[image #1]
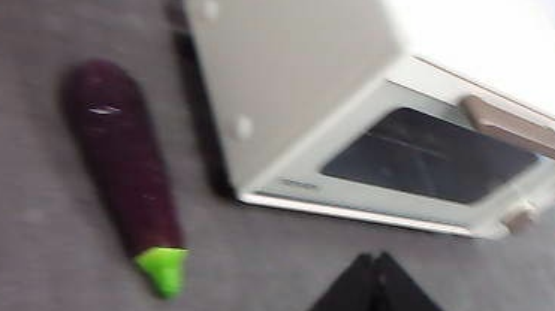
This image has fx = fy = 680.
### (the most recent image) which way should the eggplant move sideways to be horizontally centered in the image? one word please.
right

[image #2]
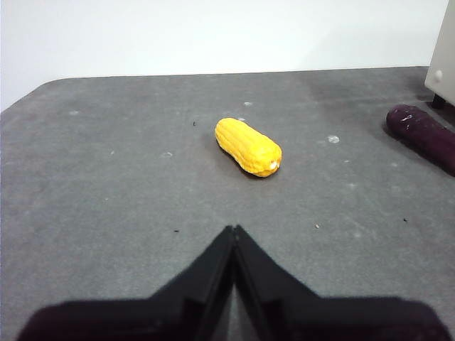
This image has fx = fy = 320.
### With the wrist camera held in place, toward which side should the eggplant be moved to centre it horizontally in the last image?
left

